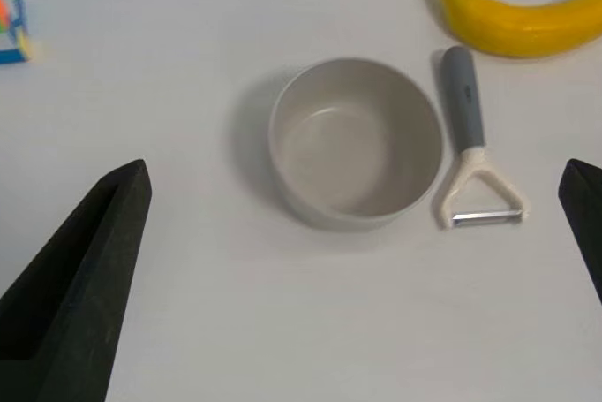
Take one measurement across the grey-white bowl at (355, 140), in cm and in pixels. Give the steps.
Physical span: about 11.6 cm
Edge pixels: (327, 61), (381, 223)
Span in the image = sqrt((381 - 327)^2 + (223 - 61)^2) = 171 px
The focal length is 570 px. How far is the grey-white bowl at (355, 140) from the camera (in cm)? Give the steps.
Distance = focal length * physical span / span in the image = 570 * 11.6 / 171 = 38.7 cm
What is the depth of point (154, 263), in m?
0.376
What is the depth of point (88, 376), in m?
0.086
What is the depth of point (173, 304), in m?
0.369
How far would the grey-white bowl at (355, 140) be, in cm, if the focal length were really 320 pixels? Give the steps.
Distance = focal length * physical span / span in the image = 320 * 11.6 / 171 = 21.7 cm
